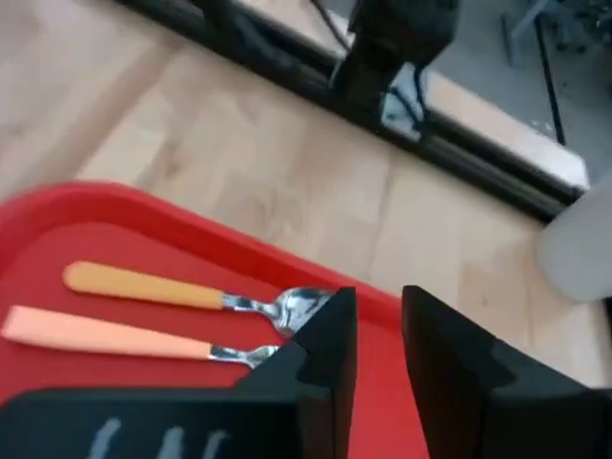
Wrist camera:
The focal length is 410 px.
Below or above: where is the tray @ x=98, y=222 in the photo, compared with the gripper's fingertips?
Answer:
above
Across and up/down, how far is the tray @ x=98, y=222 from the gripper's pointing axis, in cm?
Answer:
left 16.5 centimetres; down 3.3 centimetres
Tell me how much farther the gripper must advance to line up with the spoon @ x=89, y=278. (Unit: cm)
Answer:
roughly 12.0 centimetres
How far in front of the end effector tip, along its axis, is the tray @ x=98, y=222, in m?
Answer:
roughly 0.155 metres
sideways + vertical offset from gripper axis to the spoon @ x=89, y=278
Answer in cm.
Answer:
left 15.5 centimetres; down 5.5 centimetres
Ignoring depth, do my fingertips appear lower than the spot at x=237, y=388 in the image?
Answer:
no
